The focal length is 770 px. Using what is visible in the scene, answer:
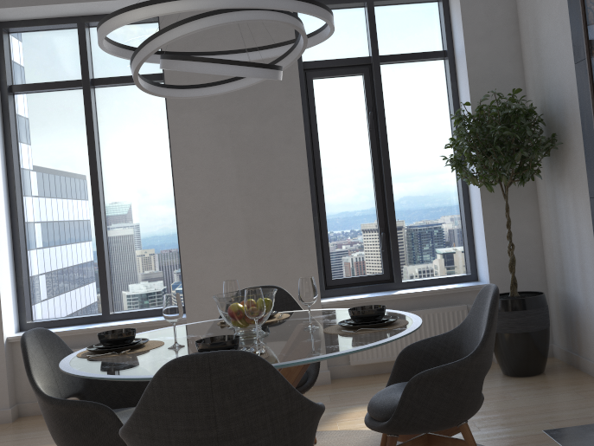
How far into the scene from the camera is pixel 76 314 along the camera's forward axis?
20.4ft

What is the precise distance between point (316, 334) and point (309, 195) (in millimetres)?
2716

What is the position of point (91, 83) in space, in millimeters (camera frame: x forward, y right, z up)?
(6125, -1619, 1101)

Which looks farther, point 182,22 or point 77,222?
point 77,222

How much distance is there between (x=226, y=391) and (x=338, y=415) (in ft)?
8.97

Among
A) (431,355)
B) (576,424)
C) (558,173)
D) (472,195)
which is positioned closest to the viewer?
(431,355)

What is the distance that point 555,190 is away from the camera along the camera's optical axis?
5.43 m

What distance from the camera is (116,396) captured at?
3.60 meters

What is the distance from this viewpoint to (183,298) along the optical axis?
6104 mm

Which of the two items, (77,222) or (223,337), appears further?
(77,222)

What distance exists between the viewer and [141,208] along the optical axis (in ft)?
20.4

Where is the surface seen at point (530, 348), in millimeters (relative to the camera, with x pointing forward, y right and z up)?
(5213, 1600, -860)

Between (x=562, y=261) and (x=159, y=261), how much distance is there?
122 inches

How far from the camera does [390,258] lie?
625 cm

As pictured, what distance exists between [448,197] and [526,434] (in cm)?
260

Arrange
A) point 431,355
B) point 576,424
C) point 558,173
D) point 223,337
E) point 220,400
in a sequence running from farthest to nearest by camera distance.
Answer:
point 558,173 > point 576,424 > point 431,355 > point 223,337 > point 220,400

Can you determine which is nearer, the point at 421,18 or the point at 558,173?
the point at 558,173

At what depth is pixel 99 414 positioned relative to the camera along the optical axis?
121 inches

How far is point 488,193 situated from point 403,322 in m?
2.88

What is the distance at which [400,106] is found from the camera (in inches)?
247

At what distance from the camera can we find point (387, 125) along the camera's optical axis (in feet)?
20.5

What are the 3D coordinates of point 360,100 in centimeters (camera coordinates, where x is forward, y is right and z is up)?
(626, 52, 101)

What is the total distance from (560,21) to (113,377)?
380 centimetres
